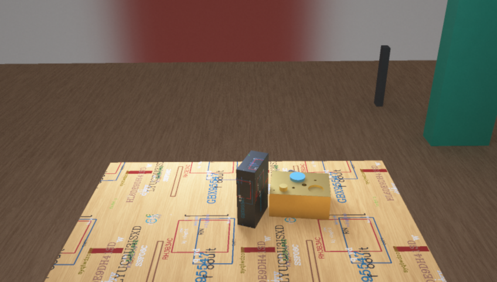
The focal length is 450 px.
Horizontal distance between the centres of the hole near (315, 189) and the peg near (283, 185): 0.088 metres
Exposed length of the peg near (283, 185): 0.012 metres
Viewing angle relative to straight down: 63°
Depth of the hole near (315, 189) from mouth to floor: 0.007 metres
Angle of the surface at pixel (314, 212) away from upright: 0°
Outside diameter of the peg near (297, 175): 0.042 metres
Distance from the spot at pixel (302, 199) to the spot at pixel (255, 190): 0.140 metres
